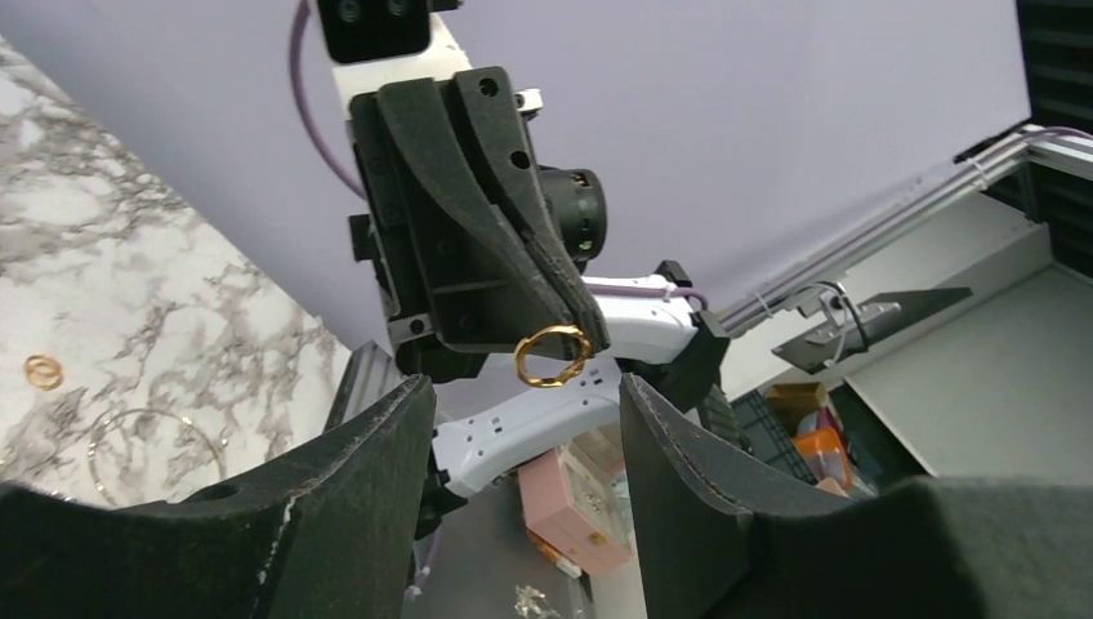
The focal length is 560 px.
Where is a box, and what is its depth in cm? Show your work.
Position in the image: (794, 400)
Edges: (776, 416), (810, 383)
Span in pixels = sqrt((810 - 776)^2 + (416 - 383)^2) = 47 px
Real span: about 24.9 cm
Distance = focal length * real span / span in pixels = 560 * 24.9 / 47 = 296.7 cm
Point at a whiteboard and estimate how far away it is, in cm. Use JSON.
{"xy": [749, 115], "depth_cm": 71.7}
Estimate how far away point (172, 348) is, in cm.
52.7
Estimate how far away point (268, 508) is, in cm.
6.2
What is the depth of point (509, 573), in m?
0.80
